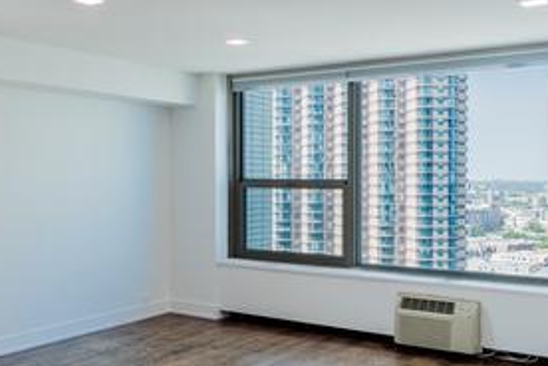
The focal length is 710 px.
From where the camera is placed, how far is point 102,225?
6336mm

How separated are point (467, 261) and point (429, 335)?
0.76 m

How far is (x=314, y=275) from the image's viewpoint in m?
6.41

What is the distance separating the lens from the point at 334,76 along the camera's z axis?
6.34 metres

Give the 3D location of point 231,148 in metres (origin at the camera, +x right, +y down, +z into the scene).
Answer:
(-0.44, -0.34, 7.07)

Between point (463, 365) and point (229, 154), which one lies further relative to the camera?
point (229, 154)

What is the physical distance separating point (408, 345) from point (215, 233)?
214 cm

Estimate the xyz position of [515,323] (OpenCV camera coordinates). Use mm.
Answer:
(1786, 1045, 5455)

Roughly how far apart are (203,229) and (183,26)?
2.66 metres

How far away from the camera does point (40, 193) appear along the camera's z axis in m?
5.72

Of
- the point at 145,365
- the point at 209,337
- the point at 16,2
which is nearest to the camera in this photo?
the point at 16,2

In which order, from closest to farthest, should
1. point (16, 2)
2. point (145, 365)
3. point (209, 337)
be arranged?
point (16, 2)
point (145, 365)
point (209, 337)

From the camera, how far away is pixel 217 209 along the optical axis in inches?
271

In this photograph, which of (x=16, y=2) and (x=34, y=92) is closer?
(x=16, y=2)

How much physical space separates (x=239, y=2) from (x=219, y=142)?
288 cm

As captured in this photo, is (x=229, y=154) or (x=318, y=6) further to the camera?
(x=229, y=154)

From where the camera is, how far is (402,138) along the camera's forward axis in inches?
249

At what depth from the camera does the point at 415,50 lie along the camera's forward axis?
18.7ft

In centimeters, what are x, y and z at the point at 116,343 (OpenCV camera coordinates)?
(-131, 132, 581)

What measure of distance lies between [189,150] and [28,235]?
1926 mm

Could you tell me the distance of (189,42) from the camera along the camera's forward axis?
207 inches

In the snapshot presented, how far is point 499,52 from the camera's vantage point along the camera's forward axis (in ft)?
18.2

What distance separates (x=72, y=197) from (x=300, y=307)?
88.6 inches
